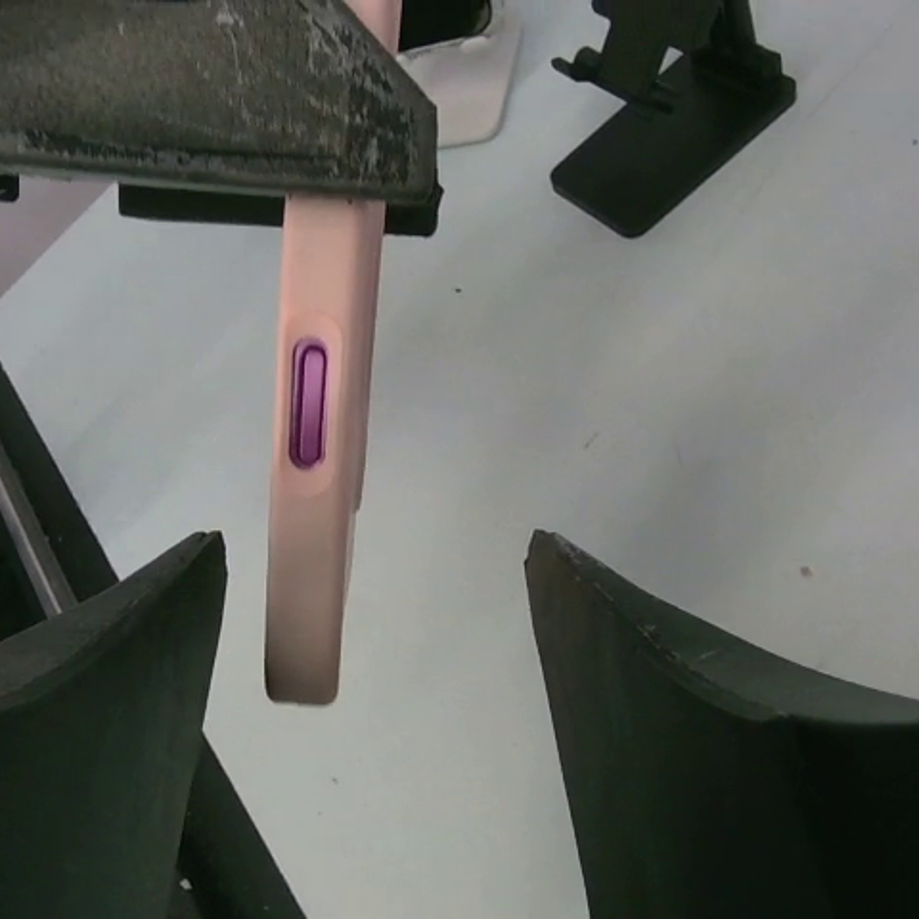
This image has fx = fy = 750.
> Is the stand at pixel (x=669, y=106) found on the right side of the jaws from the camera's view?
Yep
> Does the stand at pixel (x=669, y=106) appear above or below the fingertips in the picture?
Above
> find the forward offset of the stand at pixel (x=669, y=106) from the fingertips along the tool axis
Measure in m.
0.26 meters
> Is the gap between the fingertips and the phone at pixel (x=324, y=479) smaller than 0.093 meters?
Yep
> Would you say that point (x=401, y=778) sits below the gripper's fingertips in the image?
Yep
